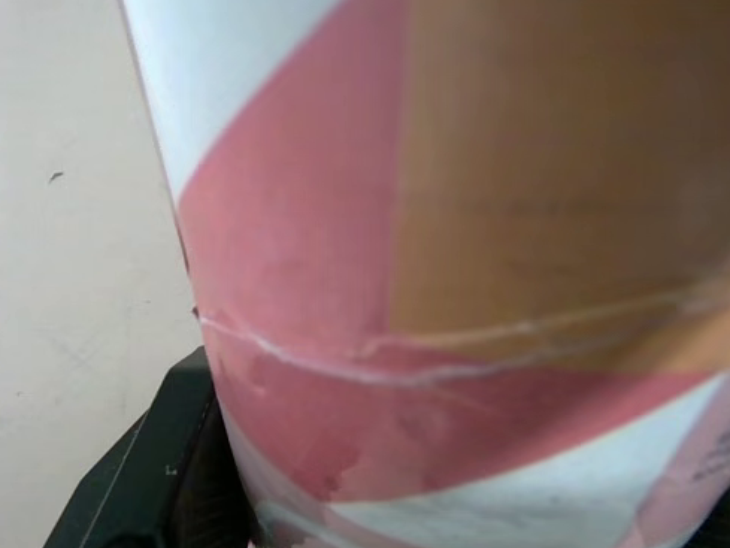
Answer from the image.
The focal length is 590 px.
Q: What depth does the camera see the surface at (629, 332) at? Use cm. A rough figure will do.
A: ~5 cm
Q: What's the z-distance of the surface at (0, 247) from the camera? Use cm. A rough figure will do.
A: ~13 cm
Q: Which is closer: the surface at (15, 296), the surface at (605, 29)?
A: the surface at (605, 29)
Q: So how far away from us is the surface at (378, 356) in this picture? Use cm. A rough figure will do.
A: ~5 cm
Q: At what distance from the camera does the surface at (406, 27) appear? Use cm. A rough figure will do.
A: ~4 cm
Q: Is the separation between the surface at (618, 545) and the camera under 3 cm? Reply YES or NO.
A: NO
